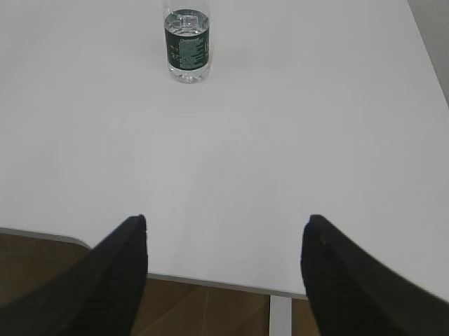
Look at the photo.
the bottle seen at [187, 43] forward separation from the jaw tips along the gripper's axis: 14.1 inches
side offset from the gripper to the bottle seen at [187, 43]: left: 1.5 inches
